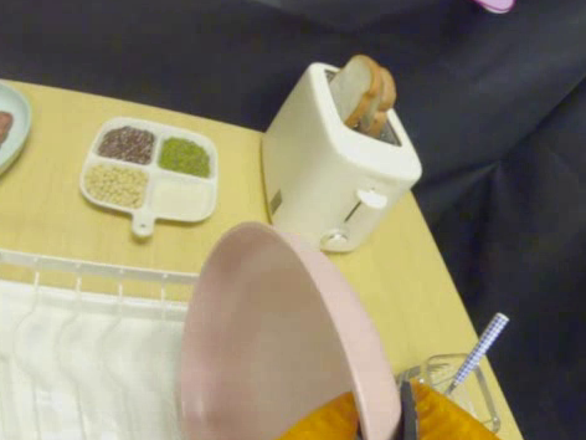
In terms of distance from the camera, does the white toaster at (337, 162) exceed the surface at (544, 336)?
nope
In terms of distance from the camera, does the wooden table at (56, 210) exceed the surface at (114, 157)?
nope
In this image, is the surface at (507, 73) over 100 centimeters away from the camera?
nope
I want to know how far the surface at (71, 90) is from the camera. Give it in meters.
0.576 meters
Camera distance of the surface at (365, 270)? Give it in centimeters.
54.5 centimeters
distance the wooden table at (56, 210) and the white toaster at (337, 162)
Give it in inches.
13.1 inches
